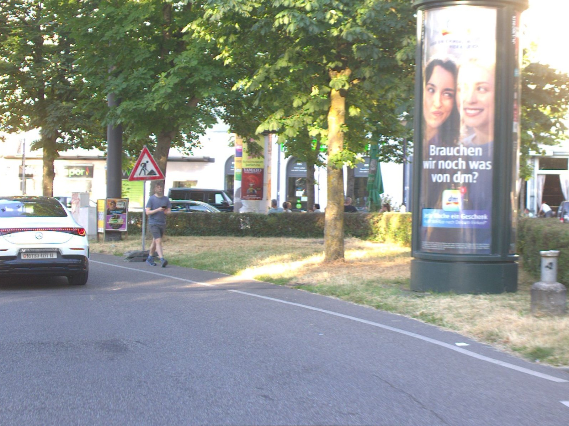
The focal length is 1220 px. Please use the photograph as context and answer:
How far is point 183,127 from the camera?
30.3m

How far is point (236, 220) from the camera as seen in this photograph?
1452 inches

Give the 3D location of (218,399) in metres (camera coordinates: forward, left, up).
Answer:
(9.04, 0.49, -1.38)

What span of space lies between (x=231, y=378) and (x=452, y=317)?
4663 millimetres

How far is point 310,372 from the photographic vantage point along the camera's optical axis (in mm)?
10424

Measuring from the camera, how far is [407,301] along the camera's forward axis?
16.1m

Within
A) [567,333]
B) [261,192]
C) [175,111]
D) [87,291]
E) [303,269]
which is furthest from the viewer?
[261,192]

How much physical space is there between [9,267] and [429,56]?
6.94m

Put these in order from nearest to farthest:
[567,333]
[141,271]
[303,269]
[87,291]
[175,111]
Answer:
1. [567,333]
2. [87,291]
3. [303,269]
4. [141,271]
5. [175,111]

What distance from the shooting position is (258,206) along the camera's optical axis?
4381cm

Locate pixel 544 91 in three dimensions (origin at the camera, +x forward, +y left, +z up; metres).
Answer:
(20.94, -4.47, 2.08)

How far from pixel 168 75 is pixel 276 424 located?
23.1 meters

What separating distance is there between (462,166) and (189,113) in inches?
520

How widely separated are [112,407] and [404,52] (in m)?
14.1

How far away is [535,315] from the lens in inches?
548

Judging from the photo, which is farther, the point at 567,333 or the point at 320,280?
the point at 320,280

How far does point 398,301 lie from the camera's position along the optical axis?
53.2 ft

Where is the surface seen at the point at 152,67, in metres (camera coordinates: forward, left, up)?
(31.82, 3.45, 3.76)

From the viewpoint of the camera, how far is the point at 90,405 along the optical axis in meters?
8.94

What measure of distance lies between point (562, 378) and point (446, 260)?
6.97 meters

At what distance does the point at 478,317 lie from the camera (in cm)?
1378

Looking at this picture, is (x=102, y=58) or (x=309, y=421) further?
(x=102, y=58)

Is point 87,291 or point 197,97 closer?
point 87,291
